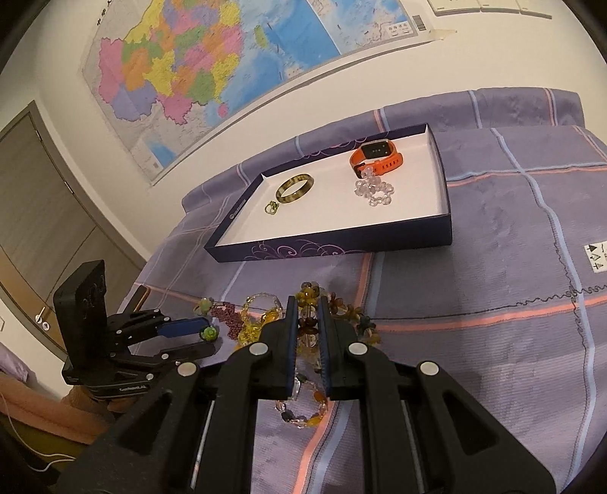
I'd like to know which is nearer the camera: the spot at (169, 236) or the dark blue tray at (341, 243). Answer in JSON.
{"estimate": "dark blue tray at (341, 243)"}
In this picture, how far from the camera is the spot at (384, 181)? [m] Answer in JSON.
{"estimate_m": 0.255}
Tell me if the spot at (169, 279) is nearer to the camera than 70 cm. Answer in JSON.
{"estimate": true}
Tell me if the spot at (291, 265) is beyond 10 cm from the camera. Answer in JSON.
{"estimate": true}
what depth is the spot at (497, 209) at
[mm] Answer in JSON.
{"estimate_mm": 148}
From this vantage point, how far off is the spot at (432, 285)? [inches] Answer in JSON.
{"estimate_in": 5.7}
